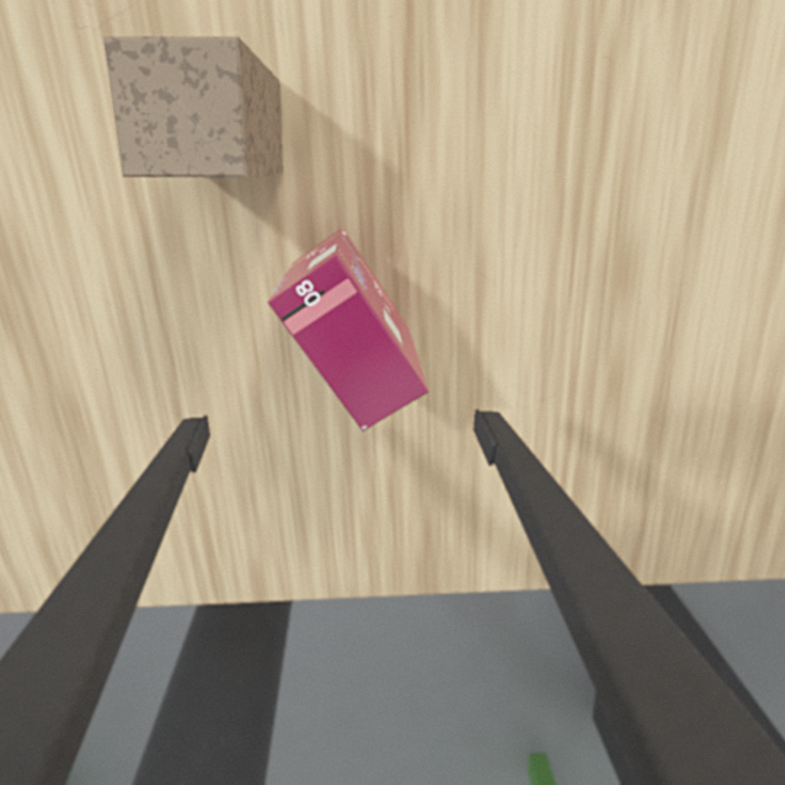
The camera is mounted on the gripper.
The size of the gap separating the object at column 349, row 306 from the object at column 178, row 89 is 3.1 cm.
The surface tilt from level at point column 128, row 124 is 0 degrees.
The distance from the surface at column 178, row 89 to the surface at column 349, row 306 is 7.2 cm.
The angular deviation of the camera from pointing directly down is 23 degrees.
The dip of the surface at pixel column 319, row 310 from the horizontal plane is 0 degrees.
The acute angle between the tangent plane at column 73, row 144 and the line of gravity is 90 degrees.
